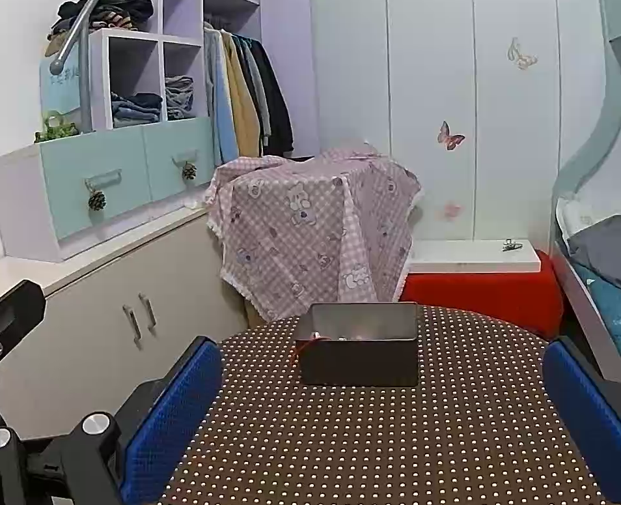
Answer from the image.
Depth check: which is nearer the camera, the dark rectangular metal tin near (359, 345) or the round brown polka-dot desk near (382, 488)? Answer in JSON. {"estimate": "round brown polka-dot desk"}
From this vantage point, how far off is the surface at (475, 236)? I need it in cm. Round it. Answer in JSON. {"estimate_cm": 179}
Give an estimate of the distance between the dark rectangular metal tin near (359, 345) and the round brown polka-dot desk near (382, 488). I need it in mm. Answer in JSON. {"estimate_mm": 166}
